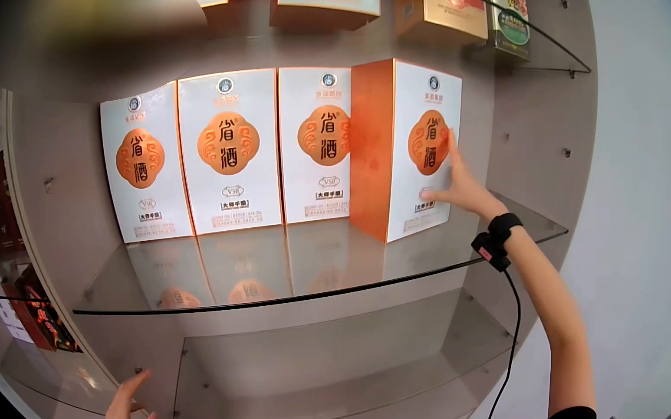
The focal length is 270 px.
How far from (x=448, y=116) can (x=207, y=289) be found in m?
0.581

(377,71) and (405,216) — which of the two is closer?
(377,71)

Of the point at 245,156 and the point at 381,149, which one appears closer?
the point at 381,149

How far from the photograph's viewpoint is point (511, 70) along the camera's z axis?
57.5cm

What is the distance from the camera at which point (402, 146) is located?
1.252 ft

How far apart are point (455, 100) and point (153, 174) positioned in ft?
1.821

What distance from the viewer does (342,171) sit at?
49.1 centimetres

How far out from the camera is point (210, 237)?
1.542 ft

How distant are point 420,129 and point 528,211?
0.451m

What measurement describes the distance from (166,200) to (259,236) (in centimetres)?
19.6

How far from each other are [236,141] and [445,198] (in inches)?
14.23

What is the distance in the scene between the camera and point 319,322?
0.767 meters

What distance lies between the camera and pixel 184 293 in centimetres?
49.6

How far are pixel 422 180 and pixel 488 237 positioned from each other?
0.464ft

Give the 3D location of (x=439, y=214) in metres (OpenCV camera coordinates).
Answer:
(0.199, 0.009, 0.484)

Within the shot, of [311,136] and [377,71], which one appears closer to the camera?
[377,71]

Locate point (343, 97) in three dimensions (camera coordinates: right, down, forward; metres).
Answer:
(0.014, -0.200, 0.445)

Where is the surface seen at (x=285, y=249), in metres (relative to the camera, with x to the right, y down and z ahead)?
(-0.099, 0.078, 0.521)

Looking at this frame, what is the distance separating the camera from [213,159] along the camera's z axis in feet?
1.386

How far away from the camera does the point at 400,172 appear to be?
0.393 m

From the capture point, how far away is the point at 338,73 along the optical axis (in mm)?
431
